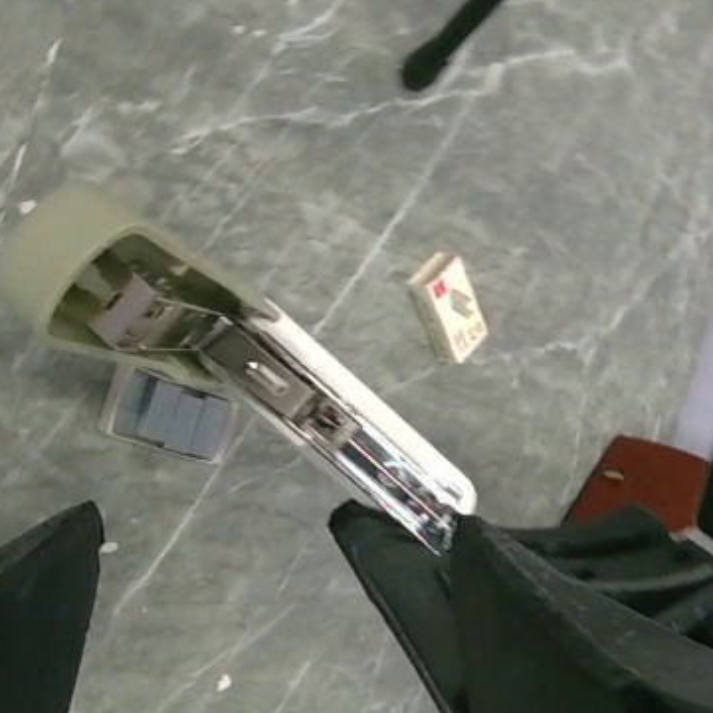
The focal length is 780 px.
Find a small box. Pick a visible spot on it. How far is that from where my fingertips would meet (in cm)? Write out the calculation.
Where the fingertips would meet: pixel (273, 527), depth ≈ 14.9 cm
Small box: pixel (450, 307), depth ≈ 42.5 cm
Ahead = object depth - fingertip depth = 42.5 - 14.9 = 27.6 cm
Right of the fingertips ≈ 8.6 cm
Down from the fingertips ≈ -8.7 cm
Straight-line distance = √(ahead² + right² + down²) = √(27.6² + 8.6² + (-8.7)²) = 30.2 cm
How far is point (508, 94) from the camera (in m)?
0.445
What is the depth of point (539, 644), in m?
0.089
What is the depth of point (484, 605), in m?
0.116
